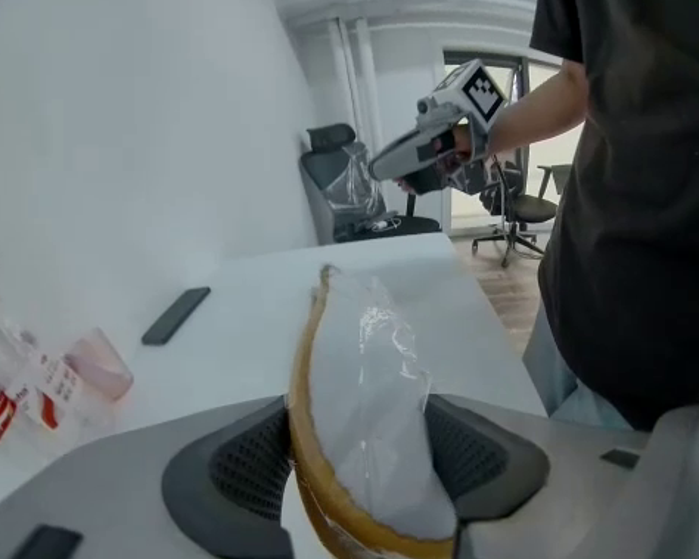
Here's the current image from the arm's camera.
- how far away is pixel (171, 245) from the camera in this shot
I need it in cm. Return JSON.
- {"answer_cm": 43.0}
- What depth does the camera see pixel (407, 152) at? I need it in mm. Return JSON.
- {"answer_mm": 228}
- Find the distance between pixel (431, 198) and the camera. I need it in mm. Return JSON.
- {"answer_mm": 2046}
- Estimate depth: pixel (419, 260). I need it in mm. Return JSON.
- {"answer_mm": 411}
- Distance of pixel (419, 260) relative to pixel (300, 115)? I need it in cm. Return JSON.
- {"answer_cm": 155.6}
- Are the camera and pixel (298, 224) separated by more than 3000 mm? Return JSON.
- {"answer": false}
